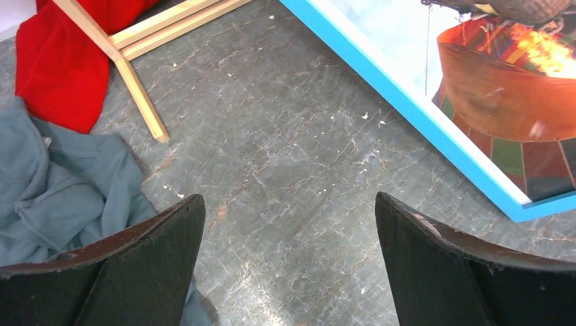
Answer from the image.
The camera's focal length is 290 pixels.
Question: Does the camera see point (x=379, y=73) at a greater distance than point (x=369, y=151)? Yes or no?
Answer: no

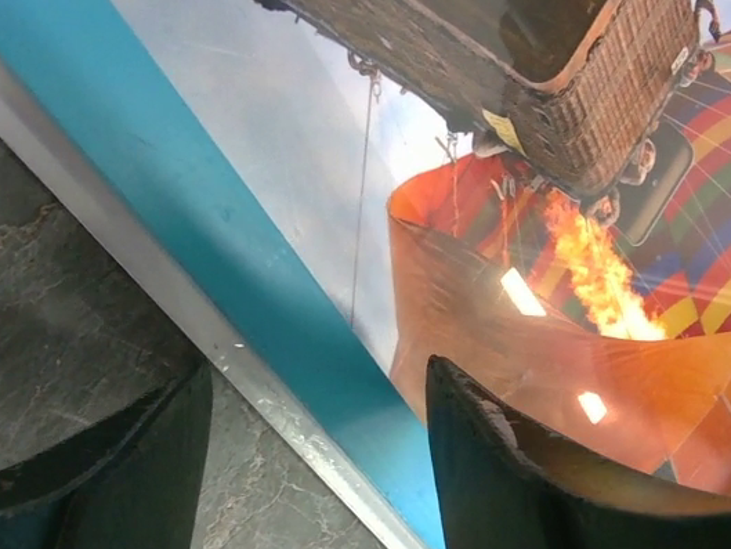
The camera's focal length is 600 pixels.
Question: Does the camera see point (x=47, y=33) at a greater distance than point (x=552, y=304)? Yes or no?
Answer: no

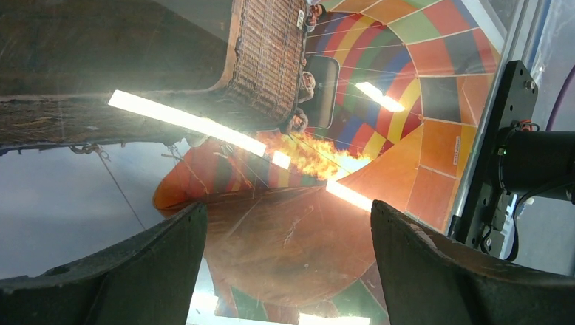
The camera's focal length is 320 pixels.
Question: Does the camera see point (x=117, y=21) at a greater distance than point (x=289, y=86)? Yes or no?
Answer: no

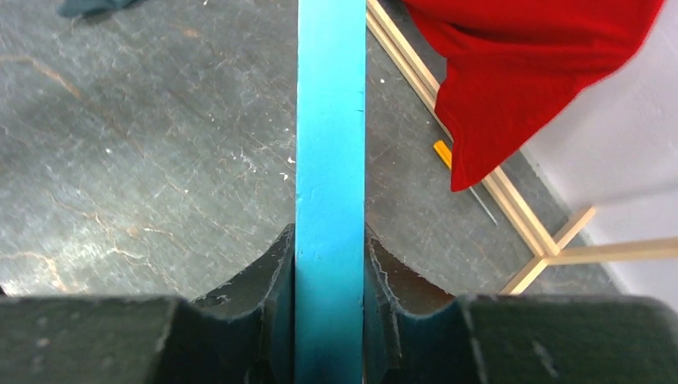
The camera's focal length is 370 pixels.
Question: Does the camera see point (x=169, y=201) at a greater distance than point (x=649, y=362)? Yes or no?
Answer: yes

